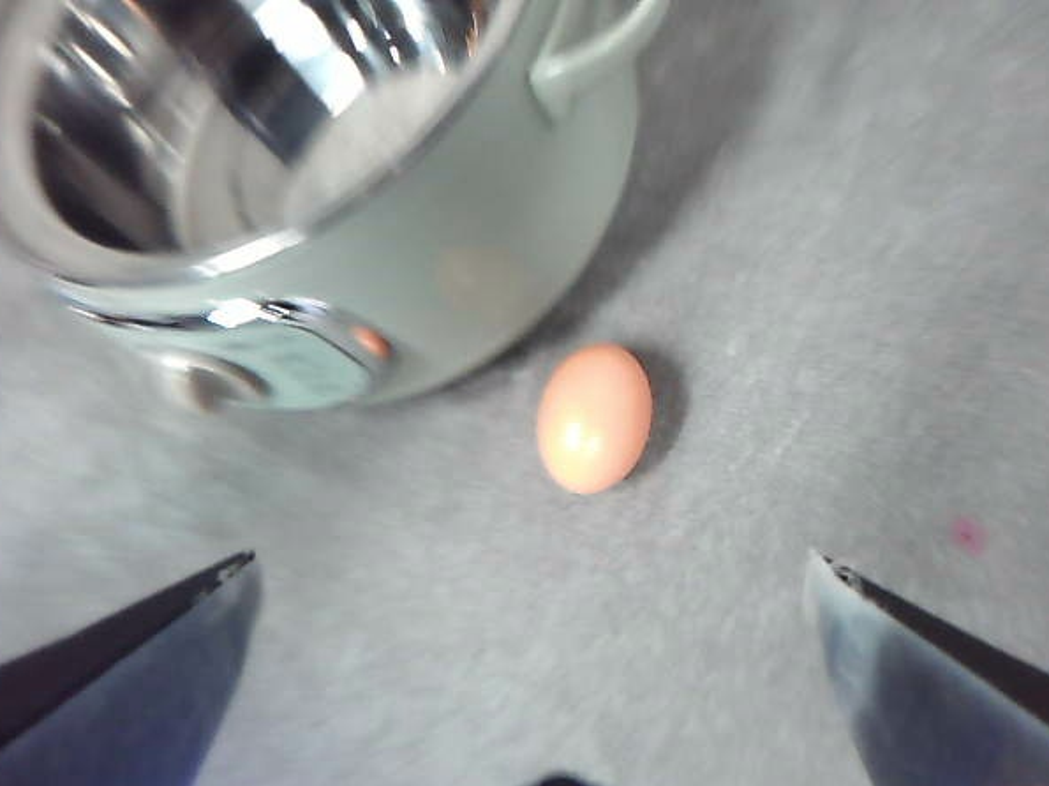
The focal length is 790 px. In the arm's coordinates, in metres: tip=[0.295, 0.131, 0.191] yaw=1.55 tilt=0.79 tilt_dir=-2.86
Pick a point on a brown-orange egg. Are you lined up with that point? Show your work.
Brown-orange egg: pixel (595, 413)
Going straight down, the gripper lands at: (683, 661)
Error right in the image ≈ -0.023 m
Error up in the image ≈ 0.086 m
Image right, in the arm's axes = (cos(yaw), sin(yaw)) = (cos(1.55), sin(1.55)) = (0.021, 1.000)
Image up, in the arm's axes = (-sin(yaw), cos(yaw)) = (-1.000, 0.021)
Move = error right × image right + error up × image up = -0.023 × (0.021, 1.000) + 0.086 × (-1.000, 0.021) = (-0.086, -0.021) m
Goal = tip + move = (0.295, 0.131) + (-0.086, -0.021) = (0.209, 0.110) m
Length of the move = √((-0.086)² + (-0.021)²) = 0.089 m
Lined up (within 0.02 m)? 0.089 ≥ 0.02, so no
